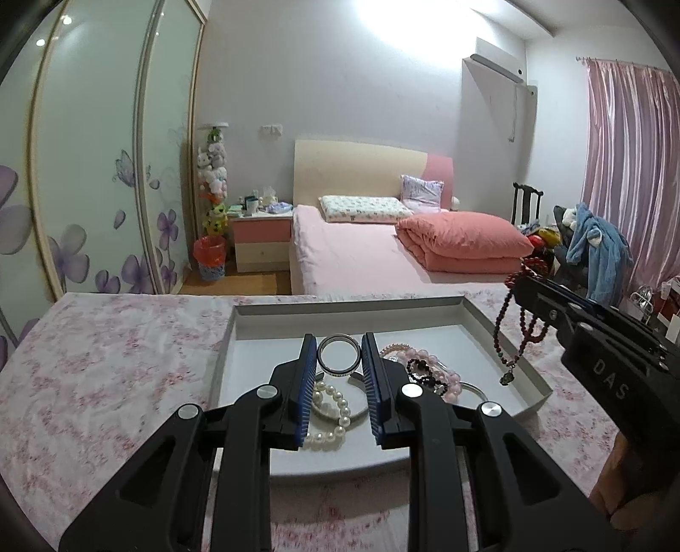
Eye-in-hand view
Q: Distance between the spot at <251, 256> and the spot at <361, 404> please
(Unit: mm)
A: About 1850 mm
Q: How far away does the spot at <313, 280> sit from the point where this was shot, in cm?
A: About 107.7 cm
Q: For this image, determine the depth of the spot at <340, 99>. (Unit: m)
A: About 1.815 m
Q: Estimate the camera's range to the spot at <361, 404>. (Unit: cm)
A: About 22.6 cm
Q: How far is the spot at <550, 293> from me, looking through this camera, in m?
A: About 0.109 m
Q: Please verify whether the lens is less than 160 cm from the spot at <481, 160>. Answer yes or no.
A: No
